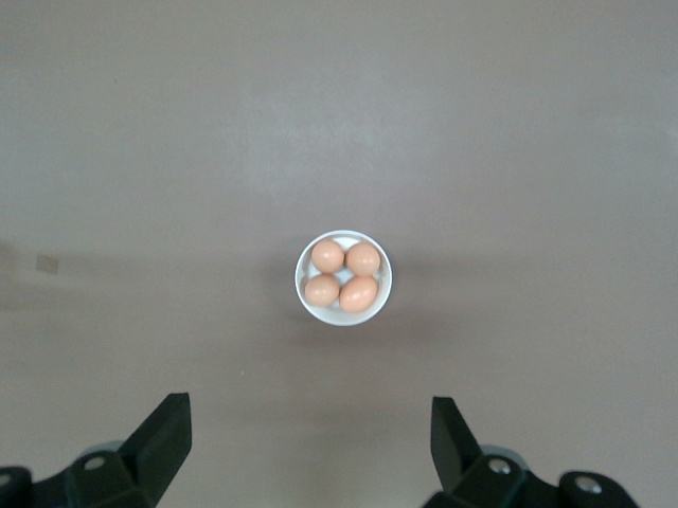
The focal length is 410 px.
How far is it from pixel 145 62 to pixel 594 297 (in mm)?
666

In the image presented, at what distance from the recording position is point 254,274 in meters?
0.552

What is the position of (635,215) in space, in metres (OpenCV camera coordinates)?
(0.388, -0.053, 0.537)

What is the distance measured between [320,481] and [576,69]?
0.659 m

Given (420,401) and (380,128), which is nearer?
(380,128)

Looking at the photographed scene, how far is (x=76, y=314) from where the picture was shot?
56.3 centimetres

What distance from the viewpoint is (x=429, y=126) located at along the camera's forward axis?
52.2cm

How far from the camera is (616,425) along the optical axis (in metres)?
0.583

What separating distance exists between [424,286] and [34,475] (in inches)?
24.84

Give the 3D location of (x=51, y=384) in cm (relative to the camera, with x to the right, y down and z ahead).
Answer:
(-41.3, 18.4, 57.8)

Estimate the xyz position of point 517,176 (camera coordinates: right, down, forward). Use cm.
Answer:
(22.9, -10.3, 53.1)

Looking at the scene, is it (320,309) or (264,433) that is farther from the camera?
(264,433)

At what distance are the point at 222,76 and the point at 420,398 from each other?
50.5cm

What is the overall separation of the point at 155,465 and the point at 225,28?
526 millimetres

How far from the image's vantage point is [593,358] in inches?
22.33

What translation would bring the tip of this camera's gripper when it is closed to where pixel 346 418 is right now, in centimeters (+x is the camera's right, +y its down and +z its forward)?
(1.8, 17.3, 41.9)

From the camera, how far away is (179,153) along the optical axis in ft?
1.737

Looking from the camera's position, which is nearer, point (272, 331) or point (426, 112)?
point (426, 112)

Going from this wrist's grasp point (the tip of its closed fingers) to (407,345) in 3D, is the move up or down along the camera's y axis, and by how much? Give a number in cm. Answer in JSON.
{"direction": "down", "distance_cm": 6.4}

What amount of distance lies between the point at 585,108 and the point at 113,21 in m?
0.604

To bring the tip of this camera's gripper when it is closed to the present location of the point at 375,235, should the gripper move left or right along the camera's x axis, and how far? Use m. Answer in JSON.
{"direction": "right", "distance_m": 0.056}

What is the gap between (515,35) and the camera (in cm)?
50.5

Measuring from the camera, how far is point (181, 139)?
0.527 meters

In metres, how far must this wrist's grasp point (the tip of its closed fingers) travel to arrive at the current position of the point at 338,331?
0.402

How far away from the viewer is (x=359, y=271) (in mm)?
496
